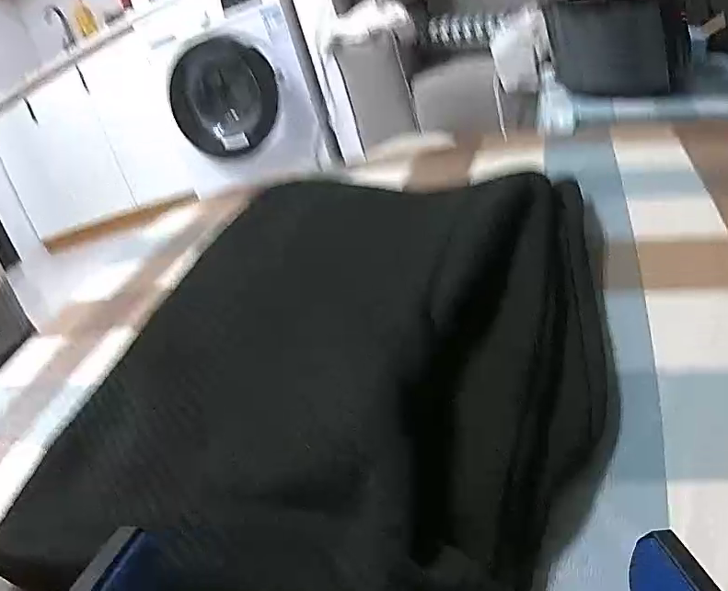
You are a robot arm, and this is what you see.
- what depth is the spot at pixel (343, 493) at
I need it in centimeters. Roughly is fine.
- Approx. 20 cm
- Estimate the camera's range to the spot at pixel (100, 525). I need it in centimeters. Roughly is fine.
- Approx. 21 cm
- The spot at pixel (692, 94) and the spot at pixel (343, 493): distance? I need it in centimeters. Roughly is fine.
- Approx. 126 cm
- Which is the more distant of the spot at pixel (193, 529) and the spot at pixel (618, 202)?
- The spot at pixel (618, 202)
